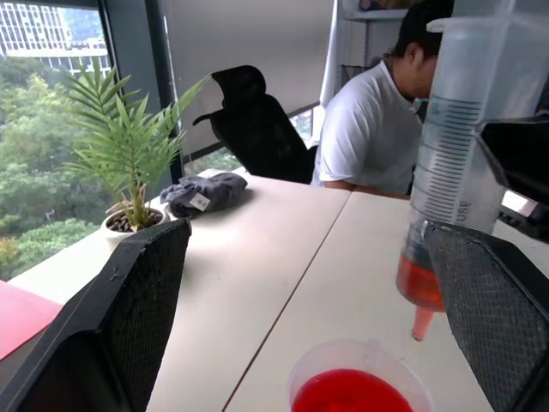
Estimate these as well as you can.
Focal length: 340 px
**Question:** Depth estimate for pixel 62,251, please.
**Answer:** Maybe 534 mm.

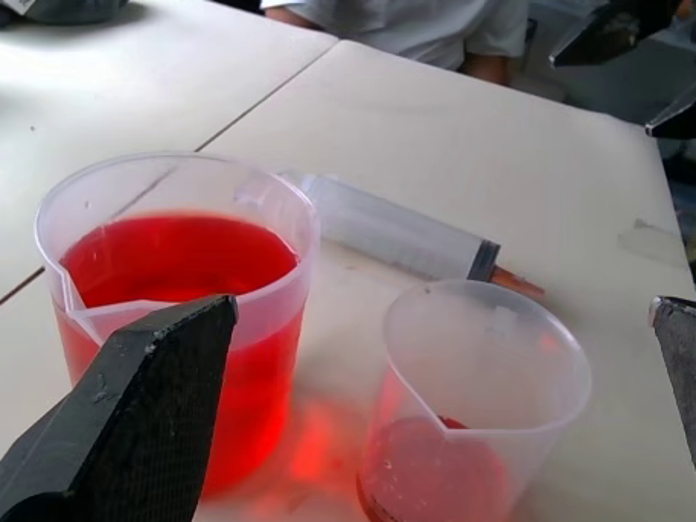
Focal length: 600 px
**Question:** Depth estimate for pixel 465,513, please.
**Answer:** Maybe 211 mm.

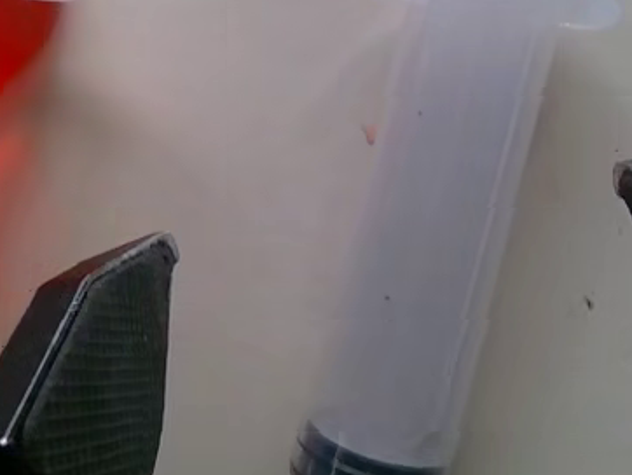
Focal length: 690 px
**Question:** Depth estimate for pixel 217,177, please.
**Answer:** Maybe 168 mm.

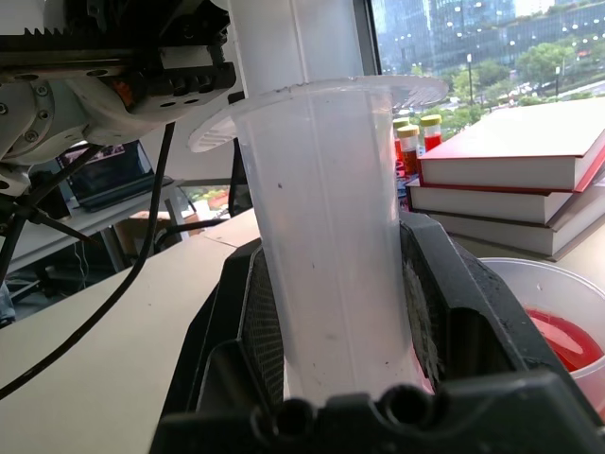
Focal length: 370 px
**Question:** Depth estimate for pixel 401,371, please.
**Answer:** Maybe 89 mm.

